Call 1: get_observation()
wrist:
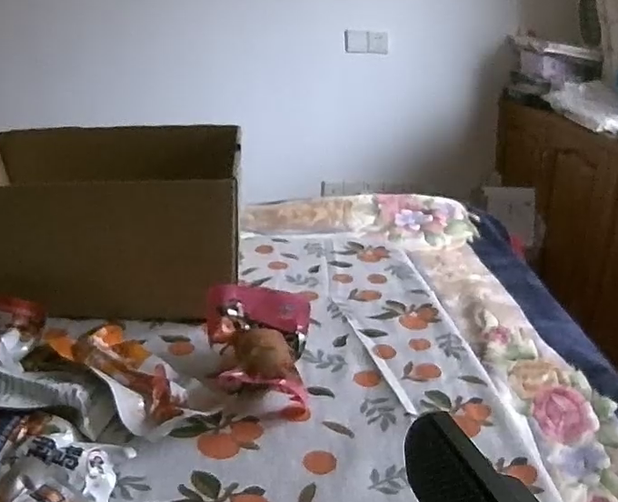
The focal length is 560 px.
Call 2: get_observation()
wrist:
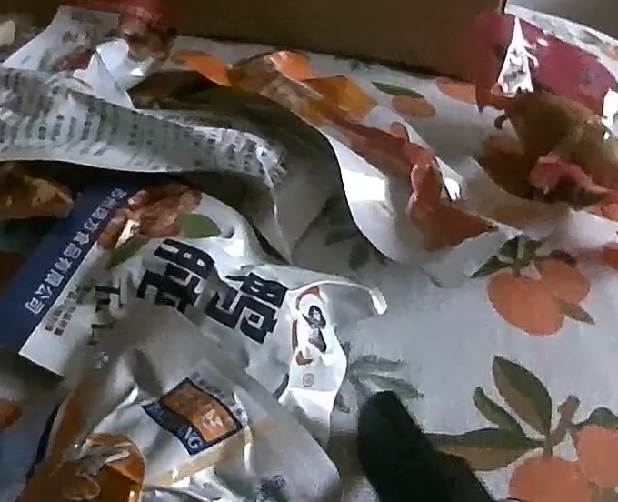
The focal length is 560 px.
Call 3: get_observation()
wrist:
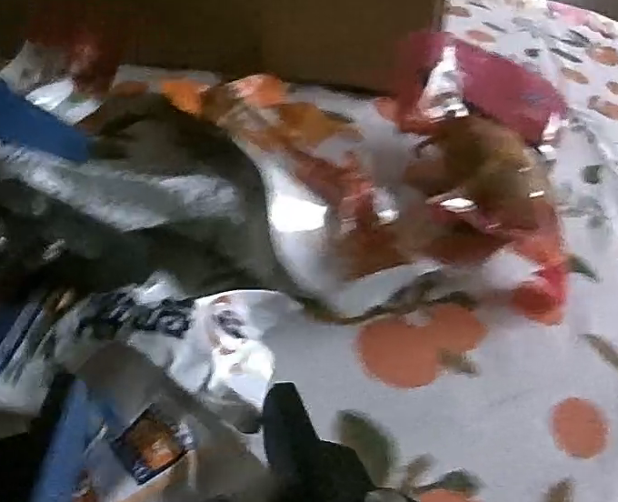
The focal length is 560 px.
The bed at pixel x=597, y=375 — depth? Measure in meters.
~0.16m.

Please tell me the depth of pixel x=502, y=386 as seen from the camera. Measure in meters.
~0.16m.

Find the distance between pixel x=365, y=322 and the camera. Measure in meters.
~0.17m.

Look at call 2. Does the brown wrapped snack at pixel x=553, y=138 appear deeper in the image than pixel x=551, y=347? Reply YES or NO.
YES.

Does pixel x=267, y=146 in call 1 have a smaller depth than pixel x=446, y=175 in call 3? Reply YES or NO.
NO.

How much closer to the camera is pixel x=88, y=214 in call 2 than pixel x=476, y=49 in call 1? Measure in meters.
1.99m.

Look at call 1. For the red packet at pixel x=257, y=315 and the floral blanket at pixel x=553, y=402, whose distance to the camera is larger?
The floral blanket.

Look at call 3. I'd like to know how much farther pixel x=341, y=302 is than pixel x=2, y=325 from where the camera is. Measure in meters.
~0.03m.

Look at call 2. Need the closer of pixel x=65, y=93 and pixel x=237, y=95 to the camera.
Pixel x=65, y=93.

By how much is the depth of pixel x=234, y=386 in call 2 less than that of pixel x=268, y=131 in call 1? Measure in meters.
2.05m.

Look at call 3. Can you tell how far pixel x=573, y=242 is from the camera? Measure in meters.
~0.21m.

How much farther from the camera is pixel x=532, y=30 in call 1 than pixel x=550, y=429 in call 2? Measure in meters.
1.99m.

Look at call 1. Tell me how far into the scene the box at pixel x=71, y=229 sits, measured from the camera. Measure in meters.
~0.41m.

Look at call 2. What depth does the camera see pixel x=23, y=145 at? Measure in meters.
~0.15m.

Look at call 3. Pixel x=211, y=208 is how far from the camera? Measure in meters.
~0.17m.

